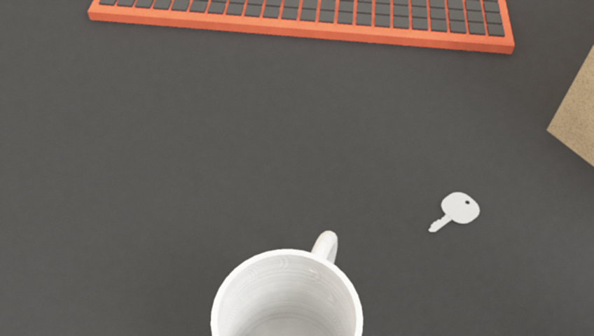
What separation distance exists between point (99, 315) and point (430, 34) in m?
0.398

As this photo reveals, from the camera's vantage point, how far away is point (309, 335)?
0.376 m

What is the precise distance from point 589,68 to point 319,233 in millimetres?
247

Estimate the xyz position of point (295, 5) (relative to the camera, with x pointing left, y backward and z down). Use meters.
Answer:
(0.002, -0.579, -0.168)

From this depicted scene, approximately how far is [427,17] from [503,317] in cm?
31.6

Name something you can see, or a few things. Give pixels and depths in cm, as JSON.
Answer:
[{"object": "mug", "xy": [288, 295], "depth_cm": 35.5}]

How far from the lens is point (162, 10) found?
1.886 feet

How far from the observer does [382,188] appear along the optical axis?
1.501 feet

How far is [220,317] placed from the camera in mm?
303

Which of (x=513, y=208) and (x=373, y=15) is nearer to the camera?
(x=513, y=208)

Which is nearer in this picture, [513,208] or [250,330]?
[250,330]

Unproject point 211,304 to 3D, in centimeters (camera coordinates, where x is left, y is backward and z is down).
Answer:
(6.0, -39.2, 9.6)

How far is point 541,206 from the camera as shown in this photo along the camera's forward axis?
0.449 meters

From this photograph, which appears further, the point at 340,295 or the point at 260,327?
the point at 260,327

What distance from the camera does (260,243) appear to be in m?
0.424

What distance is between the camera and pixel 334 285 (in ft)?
1.044

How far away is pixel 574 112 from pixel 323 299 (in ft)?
0.919

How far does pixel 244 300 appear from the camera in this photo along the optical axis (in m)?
0.336
